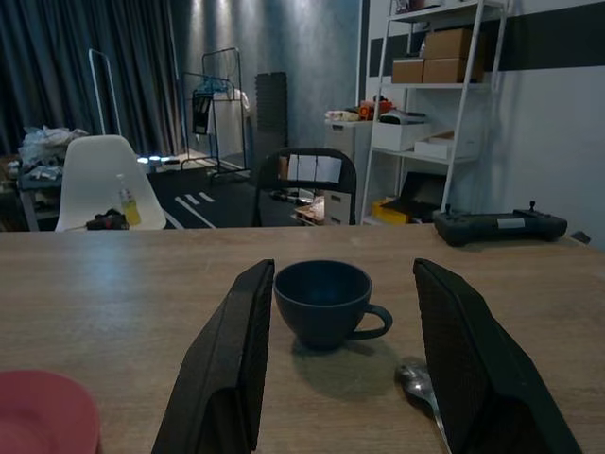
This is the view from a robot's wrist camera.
**Estimate the camera's range to the spoon @ 420,382. Roughly is fine. Tell me briefly.**
The camera is separated from the spoon @ 420,382 by 318 millimetres.

**Relative to the camera, is the spot at 444,280 nearer than the spot at 530,225? Return a boolean.**
True

**Depth reading at the spot at 250,276? Roughly is fine. Use a full sentence.**
The range from the camera to the spot at 250,276 is 94 millimetres.

**depth of the spot at 557,304
Roughly is fine. Use a full sentence.**
Measured from the camera, the spot at 557,304 is 448 millimetres away.

**What depth does the camera see the spot at 112,222 at? Roughly is fine. Tell me briefly.**
The spot at 112,222 sits 1407 millimetres from the camera.

**How much distance separates the camera from the spot at 42,397? Roughly is fine. Use a full sentence.**
The picture puts the spot at 42,397 at a depth of 295 millimetres.

**Is the gap between the camera and the spot at 342,165 smaller than 800 millimetres? Return a boolean.**
False

